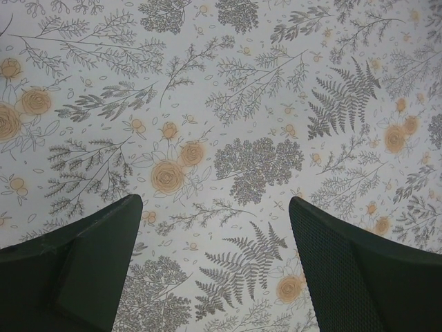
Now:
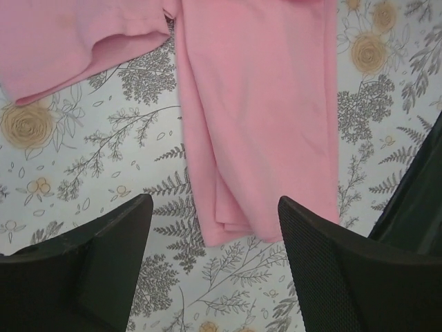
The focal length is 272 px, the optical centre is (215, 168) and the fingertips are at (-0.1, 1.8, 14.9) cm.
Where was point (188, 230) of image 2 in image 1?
[214, 292]
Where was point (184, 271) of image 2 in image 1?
[195, 318]
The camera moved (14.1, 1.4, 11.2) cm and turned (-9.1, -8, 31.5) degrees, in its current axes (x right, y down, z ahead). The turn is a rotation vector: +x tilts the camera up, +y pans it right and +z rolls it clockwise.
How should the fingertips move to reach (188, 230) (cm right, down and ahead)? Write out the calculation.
In image 1: (214, 292)
Lens distortion: small
Corrected for the turn = (214, 292) rotated by (9.1, 8, -31.5) degrees = (301, 220)
Shift in x = 301 - 188 = 113 px
Pixels from centre = 301 - 215 = 86 px
Depth = (focal length × move right - pixels from centre × move ahead) / shift = (272 × 14.1 - 86 × 11.2) / 113 = (3835.2 - 963.2) / 113 = 2872 / 113 = 25.4 cm
Right of the camera = (x - centre x) × depth / focal length = (188 - 215) × 25.4 / 272 = -2.5 cm
Down from the camera = (y - centre y) × depth / focal length = (230 - 168) × 25.4 / 272 = 5.8 cm
Offset = (right, down, depth) - fingertips = (-2.5, 5.8, 25.4) - (-0.1, 1.8, 14.9) = (-2.4, 4.0, 10.5) cm
If I closed now, would that point be between the fingertips? no
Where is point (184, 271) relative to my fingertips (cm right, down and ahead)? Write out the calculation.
In image 1: (195, 318)
Lens distortion: small
Corrected for the turn = (195, 318) rotated by (9.1, 8, -31.5) degrees = (297, 249)
Shift in x = 297 - 184 = 113 px
Pixels from centre = 297 - 215 = 82 px
Depth = (focal length × move right - pixels from centre × move ahead) / shift = (272 × 14.1 - 82 × 11.2) / 113 = (3835.2 - 918.4) / 113 = 2916.8 / 113 = 25.8 cm
Right of the camera = (x - centre x) × depth / focal length = (184 - 215) × 25.8 / 272 = -2.9 cm
Down from the camera = (y - centre y) × depth / focal length = (271 - 168) × 25.8 / 272 = 9.8 cm
Offset = (right, down, depth) - fingertips = (-2.9, 9.8, 25.8) - (-0.1, 1.8, 14.9) = (-2.8, 8.0, 10.9) cm
If I closed now, would that point be between the fingertips? no
